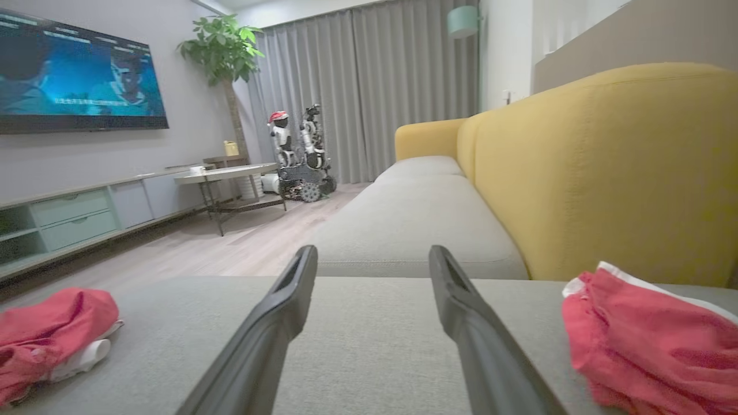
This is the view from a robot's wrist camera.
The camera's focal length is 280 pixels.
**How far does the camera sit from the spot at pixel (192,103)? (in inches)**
113.6 inches.

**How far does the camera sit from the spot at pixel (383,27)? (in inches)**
125.9 inches.

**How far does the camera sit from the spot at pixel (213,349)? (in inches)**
13.0 inches.

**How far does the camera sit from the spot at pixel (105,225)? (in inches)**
71.9 inches.

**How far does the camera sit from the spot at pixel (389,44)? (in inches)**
127.1 inches.

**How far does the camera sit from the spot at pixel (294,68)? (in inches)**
140.1 inches.

